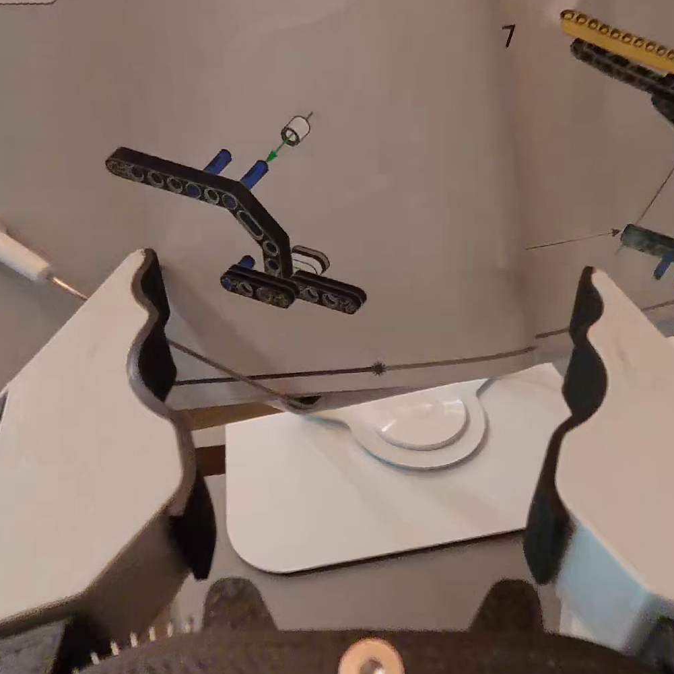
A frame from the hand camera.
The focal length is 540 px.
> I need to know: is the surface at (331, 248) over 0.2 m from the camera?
no
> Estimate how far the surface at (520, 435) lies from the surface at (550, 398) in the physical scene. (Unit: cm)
4.3 cm
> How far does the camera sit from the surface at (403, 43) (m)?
0.128 m
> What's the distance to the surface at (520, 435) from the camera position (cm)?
32.6 cm
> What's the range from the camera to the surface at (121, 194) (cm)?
13.7 cm
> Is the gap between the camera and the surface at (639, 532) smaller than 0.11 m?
yes
